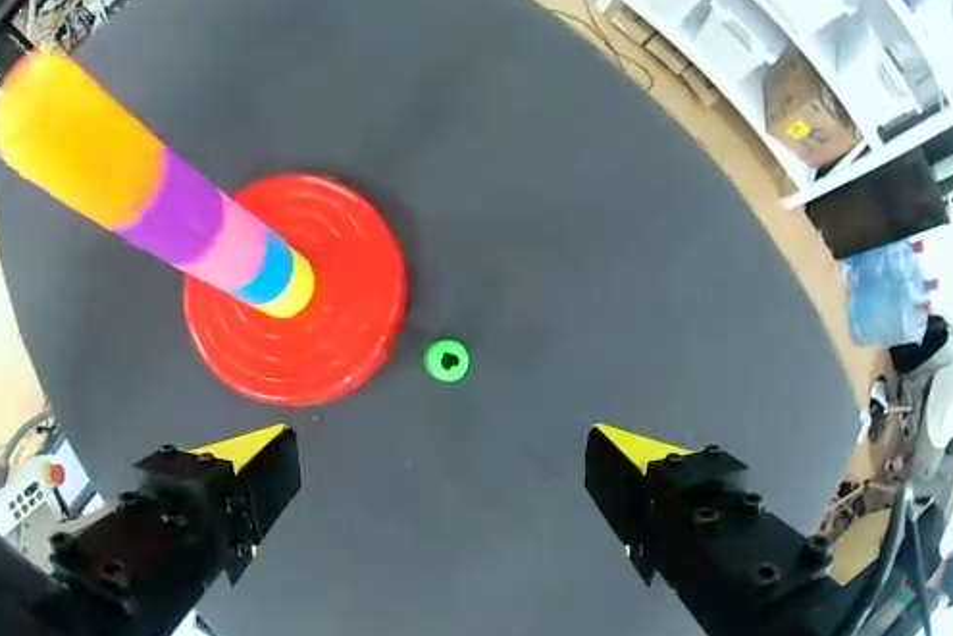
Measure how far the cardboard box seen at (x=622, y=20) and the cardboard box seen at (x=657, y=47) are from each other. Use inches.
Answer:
7 inches
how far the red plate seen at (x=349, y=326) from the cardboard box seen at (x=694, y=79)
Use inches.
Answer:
58 inches
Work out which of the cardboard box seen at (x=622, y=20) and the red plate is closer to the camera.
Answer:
the red plate
